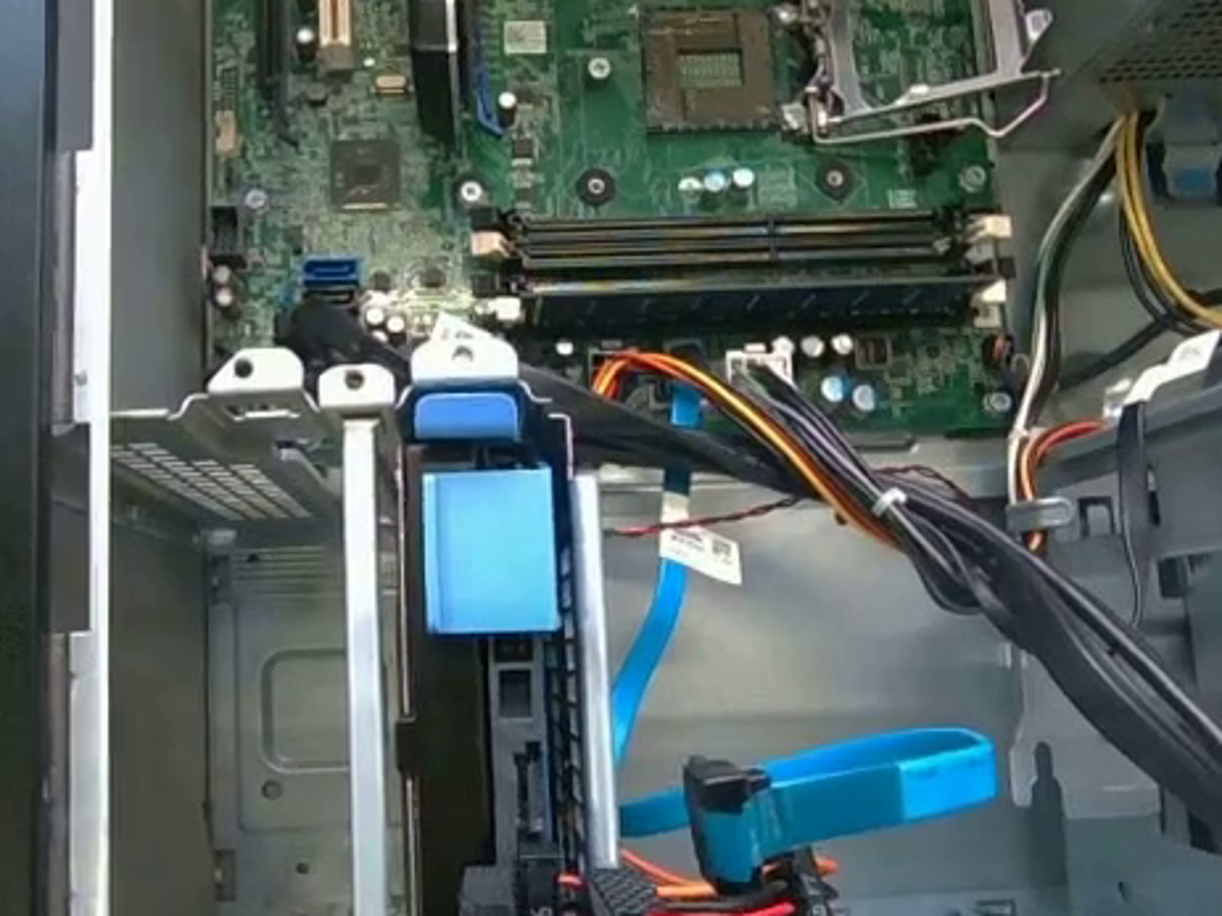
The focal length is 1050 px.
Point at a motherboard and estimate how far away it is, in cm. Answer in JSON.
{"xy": [508, 93], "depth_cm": 31.6}
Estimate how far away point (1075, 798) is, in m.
0.262
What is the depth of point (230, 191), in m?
0.321
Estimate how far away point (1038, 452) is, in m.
0.295
